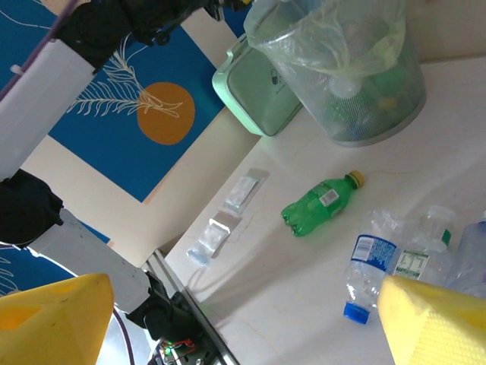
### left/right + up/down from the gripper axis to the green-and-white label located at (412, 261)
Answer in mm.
In gripper coordinates, pointing the fingers straight at the green-and-white label located at (412, 261) calls for a shift of 203 millimeters right and 173 millimeters down.

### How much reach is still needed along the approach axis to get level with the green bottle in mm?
Still 376 millimeters.

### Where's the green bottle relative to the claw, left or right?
Pretty sure it's right.

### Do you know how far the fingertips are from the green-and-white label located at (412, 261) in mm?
The fingertips are 338 millimeters from the green-and-white label located at (412, 261).

